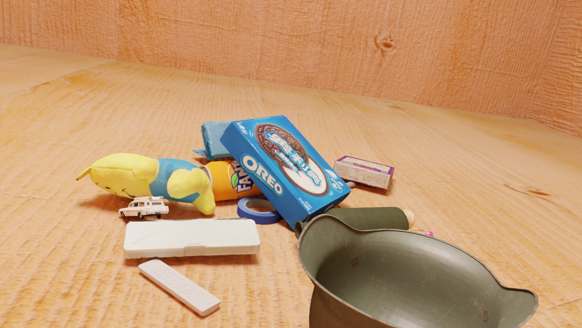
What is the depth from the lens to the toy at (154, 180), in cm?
74.5
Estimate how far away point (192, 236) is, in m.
0.636
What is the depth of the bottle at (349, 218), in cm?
73.6
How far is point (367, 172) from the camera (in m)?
1.070
